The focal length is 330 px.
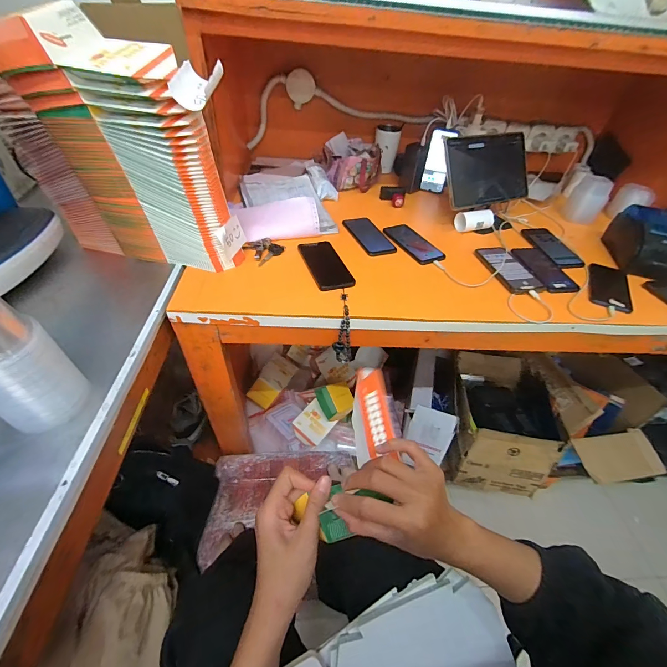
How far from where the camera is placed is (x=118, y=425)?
0.465 meters

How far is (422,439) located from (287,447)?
42.3cm

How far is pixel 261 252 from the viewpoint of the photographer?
2.342 ft

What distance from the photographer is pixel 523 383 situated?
1166 millimetres

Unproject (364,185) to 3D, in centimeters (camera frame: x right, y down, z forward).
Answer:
(9.5, -44.9, 99.5)

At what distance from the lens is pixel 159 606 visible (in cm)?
55.7

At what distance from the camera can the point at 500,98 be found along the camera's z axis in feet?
3.395

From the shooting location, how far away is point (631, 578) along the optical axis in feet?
3.664

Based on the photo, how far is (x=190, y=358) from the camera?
2.166ft

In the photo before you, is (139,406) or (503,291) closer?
(139,406)

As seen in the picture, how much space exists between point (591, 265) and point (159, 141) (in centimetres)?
92.8

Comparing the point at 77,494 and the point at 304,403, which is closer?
the point at 77,494

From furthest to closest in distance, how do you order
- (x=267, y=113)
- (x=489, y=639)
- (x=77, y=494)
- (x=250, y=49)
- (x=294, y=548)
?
(x=267, y=113) → (x=250, y=49) → (x=77, y=494) → (x=489, y=639) → (x=294, y=548)

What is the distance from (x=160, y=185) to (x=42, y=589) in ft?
1.808

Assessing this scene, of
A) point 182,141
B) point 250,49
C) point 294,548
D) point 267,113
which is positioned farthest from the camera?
point 267,113

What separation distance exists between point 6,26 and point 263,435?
41.46 inches

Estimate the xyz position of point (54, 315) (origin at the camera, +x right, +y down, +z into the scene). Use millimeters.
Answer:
(-486, -31, 570)

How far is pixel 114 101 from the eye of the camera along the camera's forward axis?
0.458 m

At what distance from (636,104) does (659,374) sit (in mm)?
1056

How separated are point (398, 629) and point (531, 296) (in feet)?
2.000

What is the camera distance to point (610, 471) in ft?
3.322

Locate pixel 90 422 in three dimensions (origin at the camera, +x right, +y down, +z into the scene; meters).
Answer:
(-0.318, 0.117, 0.429)

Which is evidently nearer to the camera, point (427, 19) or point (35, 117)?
point (35, 117)
